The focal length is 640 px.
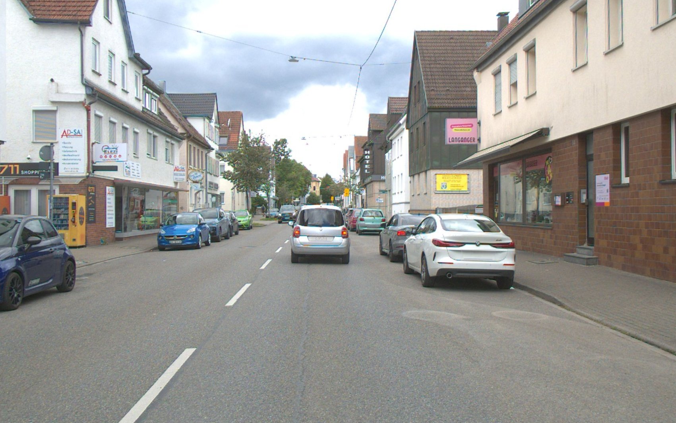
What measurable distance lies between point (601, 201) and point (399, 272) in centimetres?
502

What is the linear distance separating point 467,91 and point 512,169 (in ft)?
55.2

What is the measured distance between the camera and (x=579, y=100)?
1613cm

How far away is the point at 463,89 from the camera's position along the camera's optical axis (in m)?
38.3

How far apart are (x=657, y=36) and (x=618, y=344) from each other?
730cm

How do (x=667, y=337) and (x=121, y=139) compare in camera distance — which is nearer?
(x=667, y=337)

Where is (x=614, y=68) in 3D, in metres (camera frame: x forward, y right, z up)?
(14.28, 6.13, 3.02)

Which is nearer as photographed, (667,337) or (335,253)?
(667,337)

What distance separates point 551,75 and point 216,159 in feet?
146

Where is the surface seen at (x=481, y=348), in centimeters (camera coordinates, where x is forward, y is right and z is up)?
(736, 164, -149)

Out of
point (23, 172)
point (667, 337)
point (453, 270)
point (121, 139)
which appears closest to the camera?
point (667, 337)

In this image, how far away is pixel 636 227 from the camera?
44.6 ft

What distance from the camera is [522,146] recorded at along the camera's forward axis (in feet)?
67.3

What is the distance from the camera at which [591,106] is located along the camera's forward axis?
50.6 ft

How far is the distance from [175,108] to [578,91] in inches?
1668

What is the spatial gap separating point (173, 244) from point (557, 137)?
49.8ft

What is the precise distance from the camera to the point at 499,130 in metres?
23.3

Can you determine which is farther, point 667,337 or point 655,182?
point 655,182

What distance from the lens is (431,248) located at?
12.7m

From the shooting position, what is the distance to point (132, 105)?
104 ft

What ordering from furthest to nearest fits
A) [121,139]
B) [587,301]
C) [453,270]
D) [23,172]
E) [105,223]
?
[121,139]
[105,223]
[23,172]
[453,270]
[587,301]

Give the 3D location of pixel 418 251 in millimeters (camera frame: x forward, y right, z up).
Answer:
(14121, 1773, -842)

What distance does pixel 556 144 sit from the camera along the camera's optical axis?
59.4 ft
